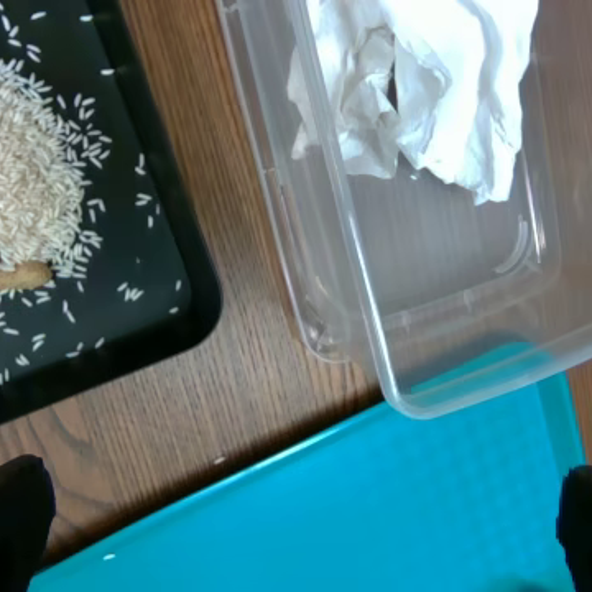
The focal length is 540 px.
Left of the end effector or right of it, where's the teal tray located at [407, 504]?
right

gripper cam: up or down to line up with the teal tray?
down

From the tips of the fingers, how far forward along the approach axis is the teal tray? I need it in cm. Leave out the unit.
18.8

